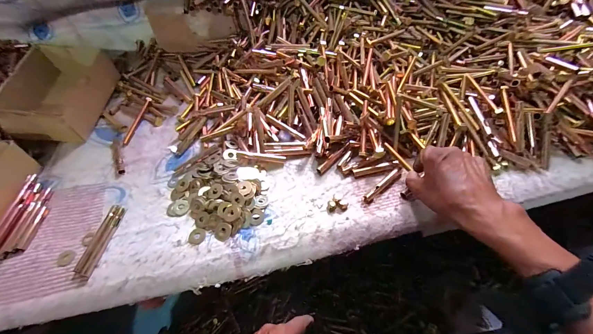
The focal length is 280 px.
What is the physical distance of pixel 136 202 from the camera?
0.450 m

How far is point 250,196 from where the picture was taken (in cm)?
42.5

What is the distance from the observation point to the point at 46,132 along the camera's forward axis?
0.483 m

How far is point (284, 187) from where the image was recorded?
45.6cm

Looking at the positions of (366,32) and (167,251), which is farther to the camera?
(366,32)

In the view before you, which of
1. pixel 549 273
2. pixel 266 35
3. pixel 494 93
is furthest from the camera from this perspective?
pixel 266 35

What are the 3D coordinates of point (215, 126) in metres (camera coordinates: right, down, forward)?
(-0.155, -0.077, 0.529)

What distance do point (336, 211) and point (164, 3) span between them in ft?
1.936

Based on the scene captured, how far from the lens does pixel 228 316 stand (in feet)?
2.266

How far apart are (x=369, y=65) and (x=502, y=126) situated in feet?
0.841

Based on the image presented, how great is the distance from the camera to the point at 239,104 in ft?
1.753

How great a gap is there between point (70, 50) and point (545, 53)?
0.907 metres

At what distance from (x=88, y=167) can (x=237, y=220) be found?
296 mm

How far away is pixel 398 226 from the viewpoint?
400 mm

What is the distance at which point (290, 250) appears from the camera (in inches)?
15.41

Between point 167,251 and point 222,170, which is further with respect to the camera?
point 222,170

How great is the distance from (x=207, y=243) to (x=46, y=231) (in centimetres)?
24.7

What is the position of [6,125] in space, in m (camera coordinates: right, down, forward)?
(-0.513, -0.073, 0.488)

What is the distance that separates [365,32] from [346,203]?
1.396 feet

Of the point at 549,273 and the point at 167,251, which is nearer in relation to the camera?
the point at 549,273

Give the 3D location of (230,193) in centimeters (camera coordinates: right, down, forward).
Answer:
(-10.2, 4.1, 42.4)

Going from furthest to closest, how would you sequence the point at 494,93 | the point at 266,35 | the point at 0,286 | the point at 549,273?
the point at 266,35 → the point at 494,93 → the point at 0,286 → the point at 549,273

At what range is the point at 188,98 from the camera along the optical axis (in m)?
0.593
